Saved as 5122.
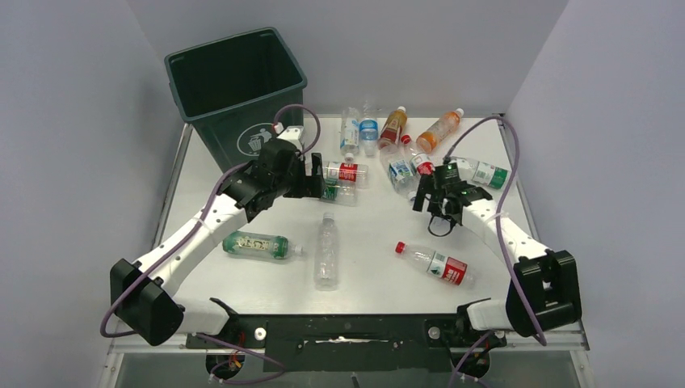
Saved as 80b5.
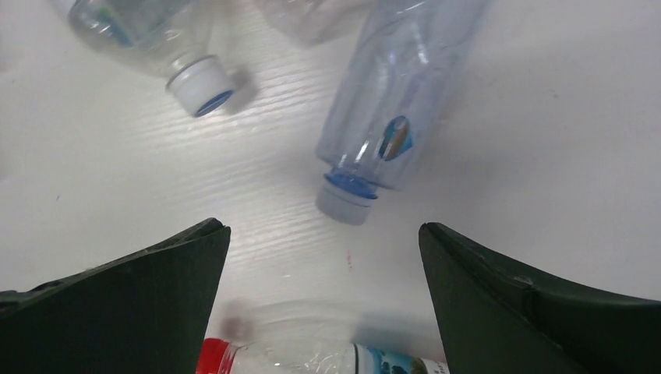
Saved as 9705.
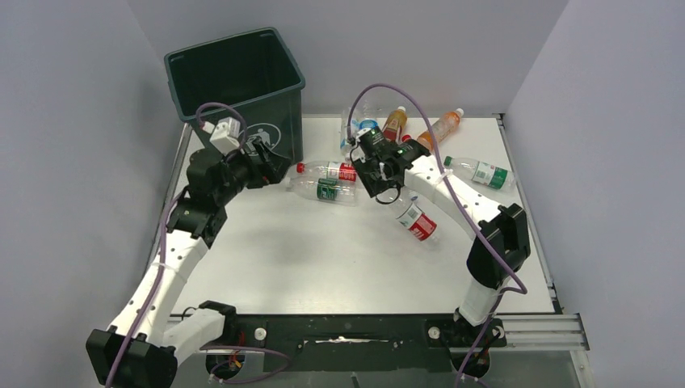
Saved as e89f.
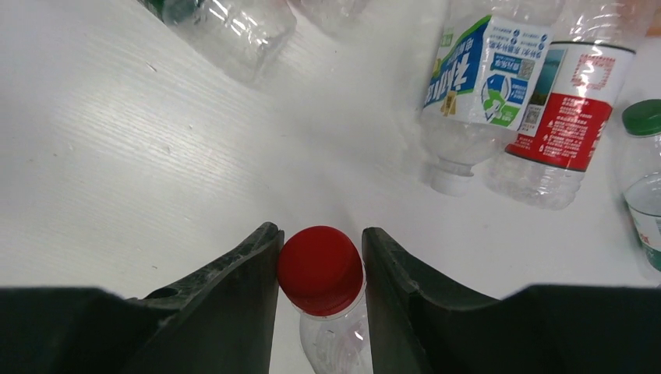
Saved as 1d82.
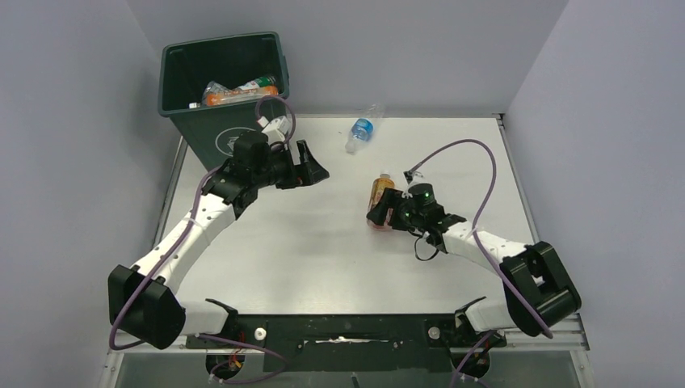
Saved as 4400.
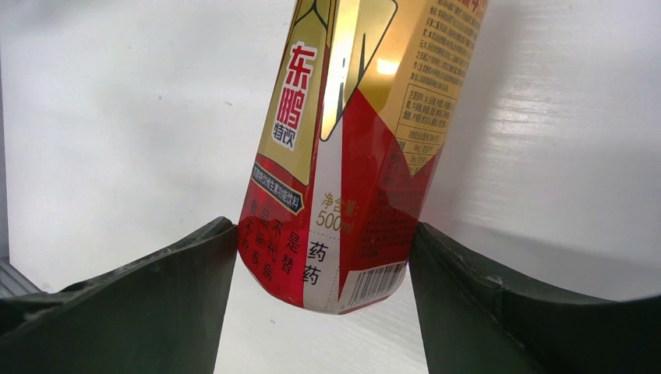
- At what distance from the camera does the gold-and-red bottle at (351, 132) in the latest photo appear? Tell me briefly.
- Close to 105 millimetres.
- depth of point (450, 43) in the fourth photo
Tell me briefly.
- Roughly 244 millimetres.
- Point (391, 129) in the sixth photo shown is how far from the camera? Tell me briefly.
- I'd estimate 105 millimetres.
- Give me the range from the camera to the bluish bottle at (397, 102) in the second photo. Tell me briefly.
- Its depth is about 166 millimetres.
